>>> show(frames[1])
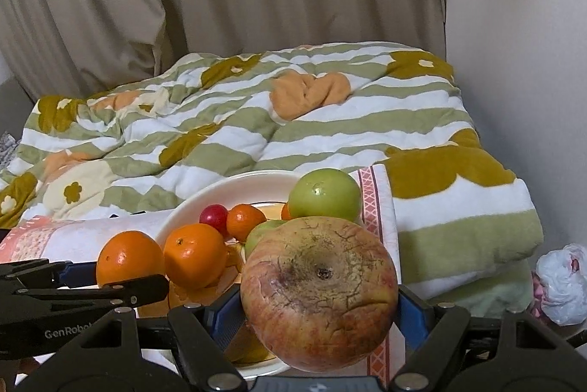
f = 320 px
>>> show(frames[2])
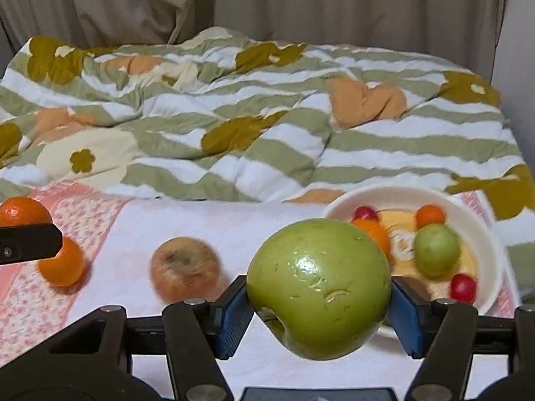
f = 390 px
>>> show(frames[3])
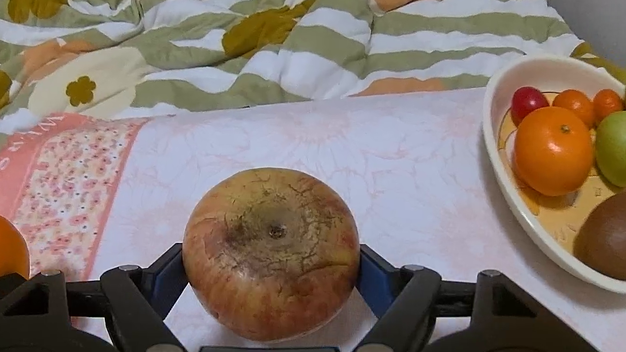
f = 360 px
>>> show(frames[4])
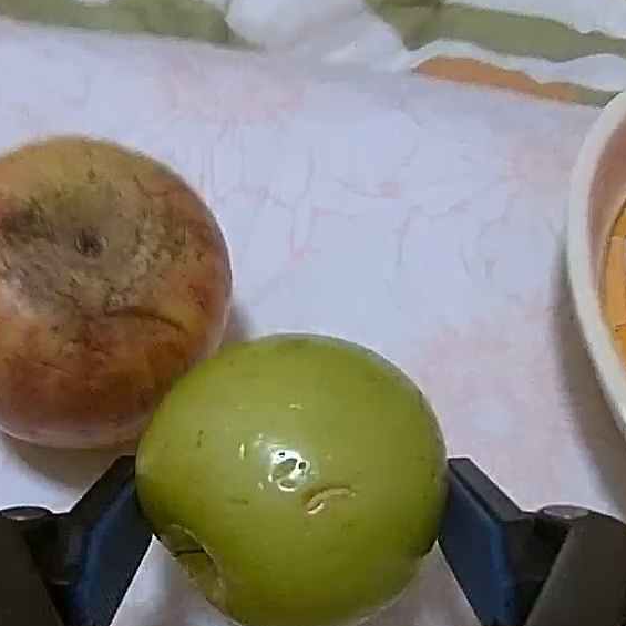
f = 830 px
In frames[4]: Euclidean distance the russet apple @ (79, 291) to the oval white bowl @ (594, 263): 5 in
